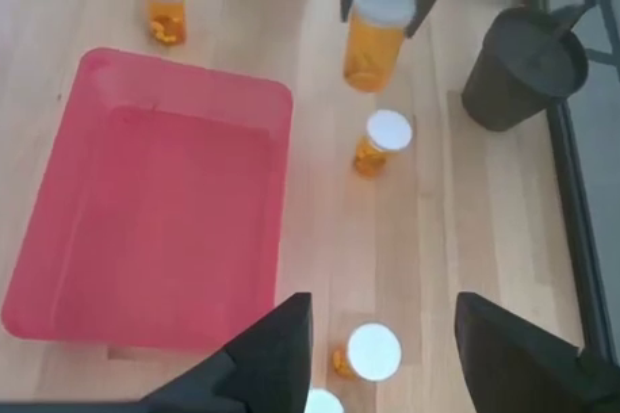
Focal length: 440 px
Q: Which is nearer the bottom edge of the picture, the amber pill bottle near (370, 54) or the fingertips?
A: the fingertips
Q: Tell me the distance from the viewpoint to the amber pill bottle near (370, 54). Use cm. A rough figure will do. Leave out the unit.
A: 32
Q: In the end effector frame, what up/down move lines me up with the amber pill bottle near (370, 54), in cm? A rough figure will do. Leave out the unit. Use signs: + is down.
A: -7
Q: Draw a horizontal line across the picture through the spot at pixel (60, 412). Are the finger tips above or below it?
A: above
